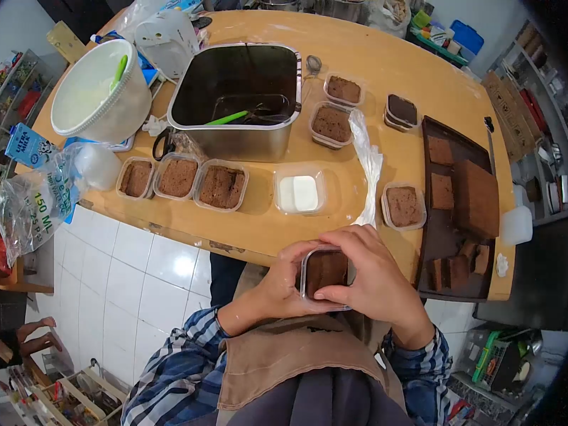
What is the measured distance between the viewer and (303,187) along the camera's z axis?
0.352m

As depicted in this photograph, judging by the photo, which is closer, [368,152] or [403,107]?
[368,152]

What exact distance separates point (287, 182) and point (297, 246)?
0.505ft

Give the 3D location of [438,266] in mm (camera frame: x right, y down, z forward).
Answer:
(281, 94, 311)

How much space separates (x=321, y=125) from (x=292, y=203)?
0.139 metres

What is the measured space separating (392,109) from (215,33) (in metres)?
0.502

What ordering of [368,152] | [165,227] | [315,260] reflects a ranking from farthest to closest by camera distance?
[165,227] > [368,152] > [315,260]

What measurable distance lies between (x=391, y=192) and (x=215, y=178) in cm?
27.7

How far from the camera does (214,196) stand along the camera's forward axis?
0.316 m

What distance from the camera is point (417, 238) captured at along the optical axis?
0.339 meters

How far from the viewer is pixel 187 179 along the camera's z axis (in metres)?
0.320

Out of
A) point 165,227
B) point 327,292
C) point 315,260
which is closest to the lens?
point 327,292

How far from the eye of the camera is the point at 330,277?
263 millimetres

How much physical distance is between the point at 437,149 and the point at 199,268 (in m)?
1.114

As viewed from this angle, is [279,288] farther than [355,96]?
No

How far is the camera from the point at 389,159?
37.5 cm

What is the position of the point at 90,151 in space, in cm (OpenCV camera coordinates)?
(-36.7, -12.2, 28.2)

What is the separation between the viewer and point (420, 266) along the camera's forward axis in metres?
0.321

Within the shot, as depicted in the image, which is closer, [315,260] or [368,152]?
[315,260]

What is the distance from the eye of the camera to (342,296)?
0.221m

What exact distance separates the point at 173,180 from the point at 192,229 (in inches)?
3.48

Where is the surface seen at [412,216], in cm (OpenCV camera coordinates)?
(21.1, 0.5, 31.3)

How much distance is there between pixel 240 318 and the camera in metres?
0.279
